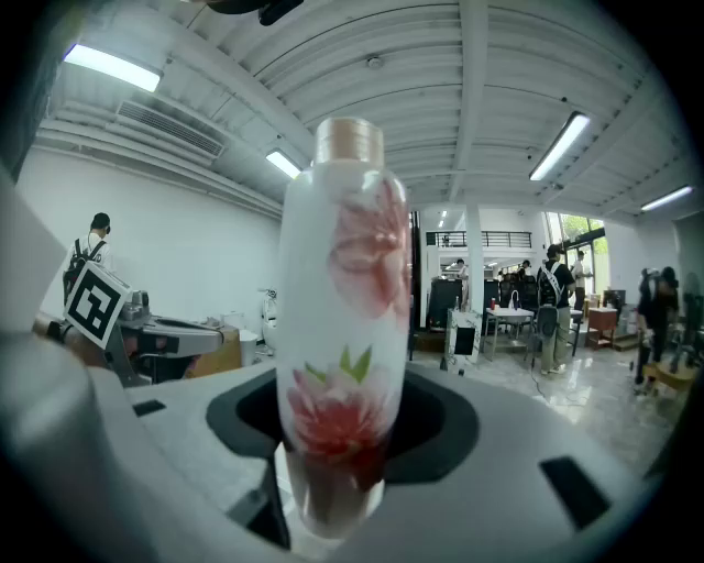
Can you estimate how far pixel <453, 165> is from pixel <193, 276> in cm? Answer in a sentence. The segment joining pixel <193, 276> and pixel <453, 165> has a length of 382 cm.
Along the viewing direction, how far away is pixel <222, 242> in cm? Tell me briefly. The scene depth at pixel <222, 242> is 216 cm.
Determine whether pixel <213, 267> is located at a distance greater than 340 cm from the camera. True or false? False
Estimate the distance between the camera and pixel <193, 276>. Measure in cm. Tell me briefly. The range from the camera to pixel <193, 276> is 178 cm.
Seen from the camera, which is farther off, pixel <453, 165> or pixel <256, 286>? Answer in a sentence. Looking at pixel <453, 165> and pixel <256, 286>, the one further back is pixel <256, 286>.
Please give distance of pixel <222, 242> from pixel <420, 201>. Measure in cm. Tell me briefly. The distance separating pixel <222, 242> and pixel <420, 201> is roughly 335 cm.
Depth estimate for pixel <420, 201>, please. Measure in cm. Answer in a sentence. Relative to the camera, pixel <420, 201> sits at a depth of 266 cm.
